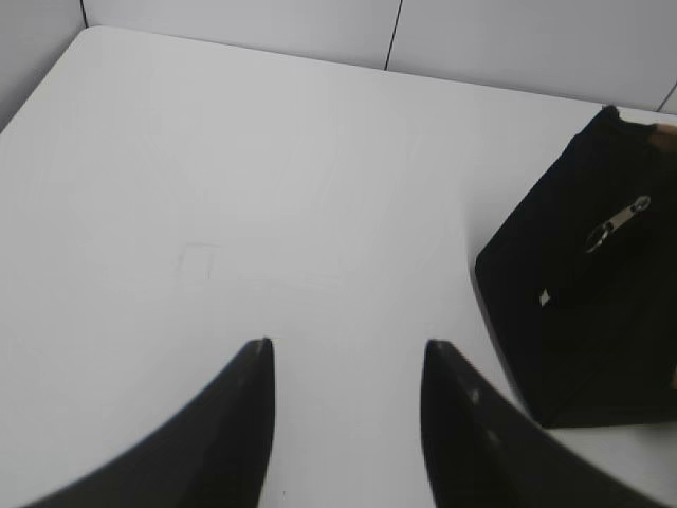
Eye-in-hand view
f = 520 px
How far off is the spot at (x=16, y=55) from whoever took this picture, in cm? -> 60.4 cm.
From where the camera stands, is the spot at (x=171, y=61) or the spot at (x=42, y=167) closer? -> The spot at (x=42, y=167).
Which of the spot at (x=491, y=315) or the spot at (x=167, y=50) is the shorter distance from the camera? -> The spot at (x=491, y=315).
Please tell me the depth of the spot at (x=418, y=71) as seen from the camera. Measure in cm. -> 76.2 cm.
Looking at this photo, what's the depth of the spot at (x=599, y=257), in cm? -> 34.4 cm.
Work out how far the spot at (x=42, y=167) is from the spot at (x=167, y=50). Measure in cm. -> 28.0 cm.
